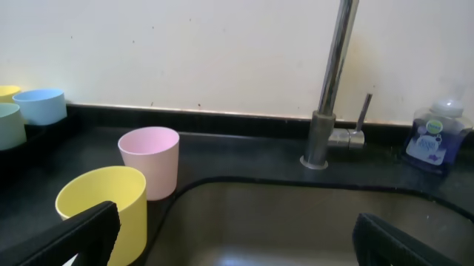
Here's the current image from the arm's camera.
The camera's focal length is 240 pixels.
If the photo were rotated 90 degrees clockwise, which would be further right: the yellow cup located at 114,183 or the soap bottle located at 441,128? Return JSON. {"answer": "the soap bottle"}
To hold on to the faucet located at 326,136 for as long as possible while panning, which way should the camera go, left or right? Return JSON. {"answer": "right"}
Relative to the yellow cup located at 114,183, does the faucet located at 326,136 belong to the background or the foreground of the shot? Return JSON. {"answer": "the background"}
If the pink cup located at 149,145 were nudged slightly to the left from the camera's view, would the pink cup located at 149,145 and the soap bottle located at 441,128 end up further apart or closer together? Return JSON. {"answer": "further apart"}
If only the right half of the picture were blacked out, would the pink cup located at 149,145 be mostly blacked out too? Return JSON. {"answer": "no"}
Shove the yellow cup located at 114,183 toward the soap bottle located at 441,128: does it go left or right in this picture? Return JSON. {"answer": "right"}
